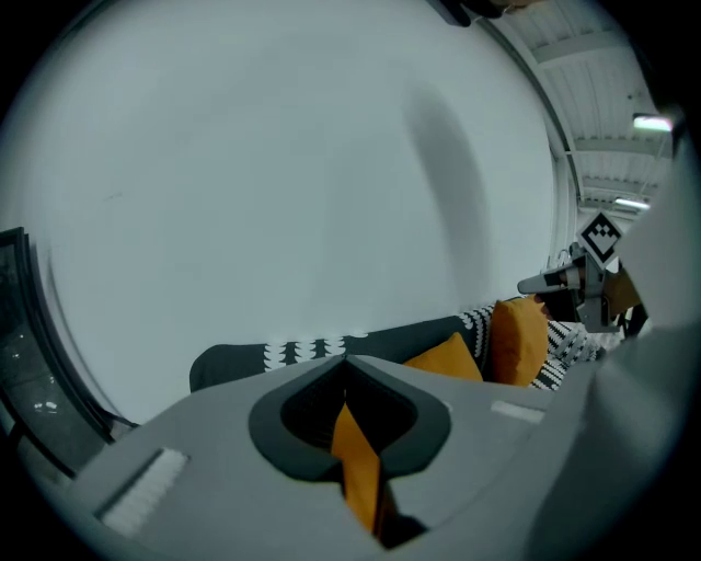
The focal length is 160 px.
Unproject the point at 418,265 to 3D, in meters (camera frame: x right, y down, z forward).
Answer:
(0.193, -0.040, 0.438)

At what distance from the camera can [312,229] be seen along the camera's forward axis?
33.6cm

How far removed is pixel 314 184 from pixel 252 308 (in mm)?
299

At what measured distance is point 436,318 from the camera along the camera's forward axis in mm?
505

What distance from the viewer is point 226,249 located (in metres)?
0.29

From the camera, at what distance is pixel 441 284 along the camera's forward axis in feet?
1.58

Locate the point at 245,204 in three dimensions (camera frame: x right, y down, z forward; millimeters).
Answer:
(-207, -152, 283)

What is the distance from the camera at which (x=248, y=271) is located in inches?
12.36

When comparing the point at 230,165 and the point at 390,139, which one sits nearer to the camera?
the point at 230,165

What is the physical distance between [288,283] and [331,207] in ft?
0.61

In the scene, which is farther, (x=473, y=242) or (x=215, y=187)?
(x=473, y=242)

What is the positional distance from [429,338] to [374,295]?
0.21 m

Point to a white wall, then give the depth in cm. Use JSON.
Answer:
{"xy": [274, 164], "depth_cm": 28.1}

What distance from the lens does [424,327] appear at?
45.9 centimetres

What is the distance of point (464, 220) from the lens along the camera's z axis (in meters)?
0.46

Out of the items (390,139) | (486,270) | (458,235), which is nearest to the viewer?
(390,139)

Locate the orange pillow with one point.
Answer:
(358, 466)

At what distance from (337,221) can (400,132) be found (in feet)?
0.99

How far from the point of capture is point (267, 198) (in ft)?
0.96
